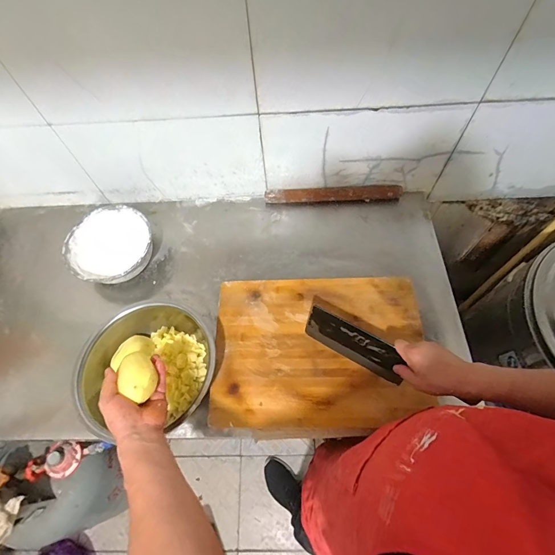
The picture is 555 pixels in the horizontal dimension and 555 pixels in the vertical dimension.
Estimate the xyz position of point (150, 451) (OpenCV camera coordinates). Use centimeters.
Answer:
(-16.7, 22.8, 41.6)

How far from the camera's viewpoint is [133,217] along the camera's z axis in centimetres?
77.4

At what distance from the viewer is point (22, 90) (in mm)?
616

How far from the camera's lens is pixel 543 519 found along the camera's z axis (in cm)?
21.6

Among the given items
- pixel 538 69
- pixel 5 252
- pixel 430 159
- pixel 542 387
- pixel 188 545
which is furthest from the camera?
pixel 5 252

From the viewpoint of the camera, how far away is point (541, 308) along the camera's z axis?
649mm

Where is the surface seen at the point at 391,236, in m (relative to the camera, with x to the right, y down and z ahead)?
(0.283, -0.101, 0.790)

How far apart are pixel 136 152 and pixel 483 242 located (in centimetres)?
107.8

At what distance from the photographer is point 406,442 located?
392 millimetres

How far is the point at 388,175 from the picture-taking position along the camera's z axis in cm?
79.6

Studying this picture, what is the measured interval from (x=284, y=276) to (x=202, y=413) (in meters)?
0.35

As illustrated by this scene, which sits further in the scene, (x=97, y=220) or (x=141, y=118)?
(x=97, y=220)

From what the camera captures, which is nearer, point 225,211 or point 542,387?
point 542,387

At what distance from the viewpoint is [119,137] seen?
71.0cm

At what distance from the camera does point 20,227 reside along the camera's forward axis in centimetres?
87.0

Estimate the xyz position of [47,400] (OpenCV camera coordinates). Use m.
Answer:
(-0.494, 0.263, 0.681)

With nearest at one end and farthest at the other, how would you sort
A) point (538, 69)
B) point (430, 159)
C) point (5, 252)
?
1. point (538, 69)
2. point (430, 159)
3. point (5, 252)

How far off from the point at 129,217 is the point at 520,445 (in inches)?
32.16

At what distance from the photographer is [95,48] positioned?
0.58m

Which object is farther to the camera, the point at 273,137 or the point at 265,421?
the point at 273,137

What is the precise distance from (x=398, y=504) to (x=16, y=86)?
90.8 cm

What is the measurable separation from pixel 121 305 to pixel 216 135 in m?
0.46

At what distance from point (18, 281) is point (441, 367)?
37.63 inches
